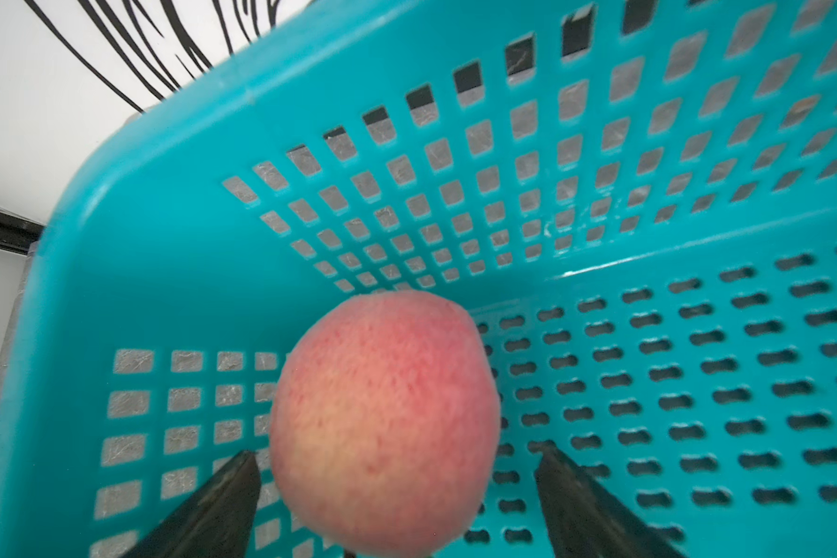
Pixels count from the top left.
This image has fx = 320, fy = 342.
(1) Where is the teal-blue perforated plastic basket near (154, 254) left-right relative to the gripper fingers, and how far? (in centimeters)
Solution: Approximately 6.8 centimeters left.
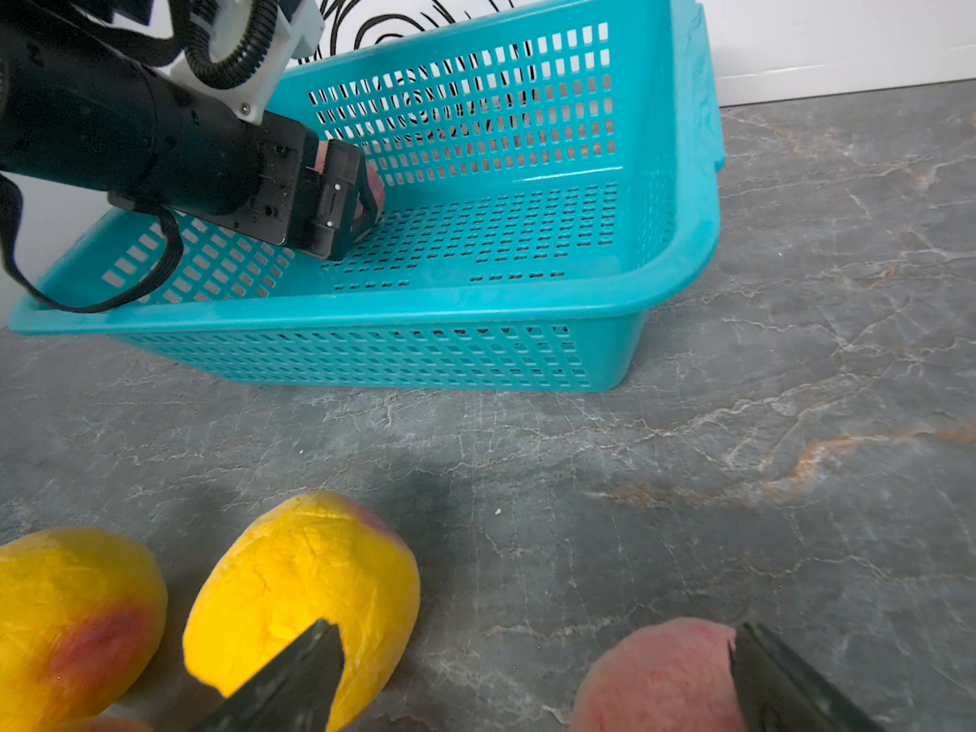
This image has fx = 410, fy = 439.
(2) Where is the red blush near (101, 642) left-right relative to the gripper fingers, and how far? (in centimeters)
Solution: Approximately 18.9 centimeters left.
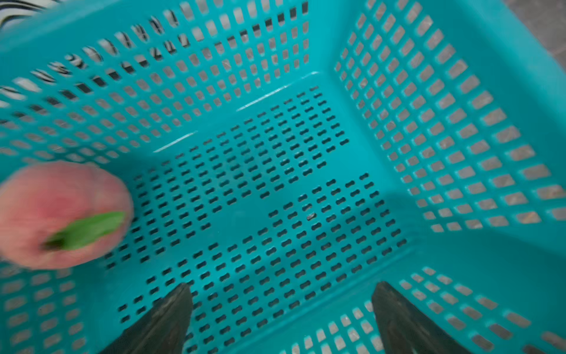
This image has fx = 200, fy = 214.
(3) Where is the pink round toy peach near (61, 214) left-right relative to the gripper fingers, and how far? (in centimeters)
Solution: Approximately 14.9 centimeters left.
